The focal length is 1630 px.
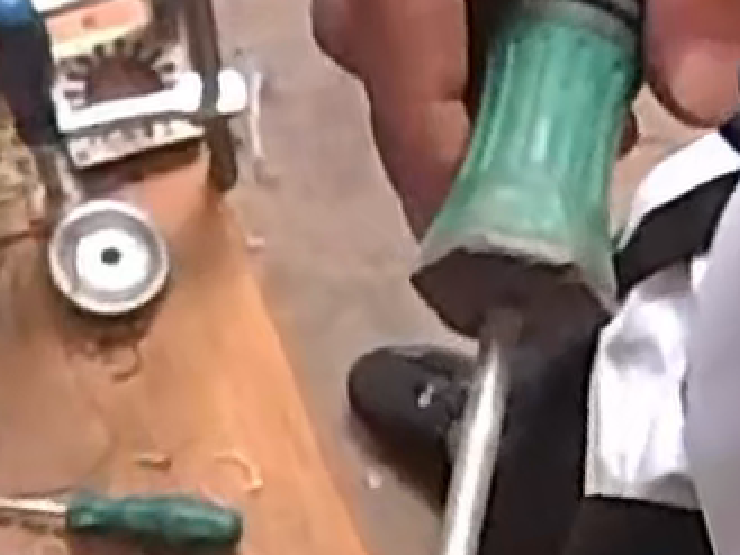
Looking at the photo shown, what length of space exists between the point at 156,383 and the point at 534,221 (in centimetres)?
66.1

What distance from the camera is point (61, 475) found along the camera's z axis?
847 millimetres

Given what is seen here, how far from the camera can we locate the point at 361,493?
1.554 metres

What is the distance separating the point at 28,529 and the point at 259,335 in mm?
159

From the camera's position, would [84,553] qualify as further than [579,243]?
Yes

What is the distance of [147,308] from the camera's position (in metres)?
0.882

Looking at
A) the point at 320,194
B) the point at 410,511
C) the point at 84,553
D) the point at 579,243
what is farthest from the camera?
the point at 320,194

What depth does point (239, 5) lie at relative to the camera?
174.6cm

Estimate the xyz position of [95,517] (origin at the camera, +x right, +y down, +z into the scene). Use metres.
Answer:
(-0.139, 0.122, 0.832)

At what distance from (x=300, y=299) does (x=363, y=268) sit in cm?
7.7

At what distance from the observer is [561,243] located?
22.3 centimetres

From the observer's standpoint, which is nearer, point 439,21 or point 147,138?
point 439,21

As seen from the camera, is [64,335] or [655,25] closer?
[655,25]

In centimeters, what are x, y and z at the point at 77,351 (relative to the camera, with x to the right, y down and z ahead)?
(-15.6, 4.0, 87.5)

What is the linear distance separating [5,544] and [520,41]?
0.658 metres

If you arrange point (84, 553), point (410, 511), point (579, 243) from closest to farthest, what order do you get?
point (579, 243) < point (84, 553) < point (410, 511)

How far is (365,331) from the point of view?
1.652 metres

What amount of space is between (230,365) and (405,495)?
706 millimetres

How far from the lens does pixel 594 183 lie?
232 millimetres

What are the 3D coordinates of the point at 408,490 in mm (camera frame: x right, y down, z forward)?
(36, 203, 1551)

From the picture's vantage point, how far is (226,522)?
0.831m

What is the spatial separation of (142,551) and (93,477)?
0.150 feet

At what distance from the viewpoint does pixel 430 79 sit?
0.787ft
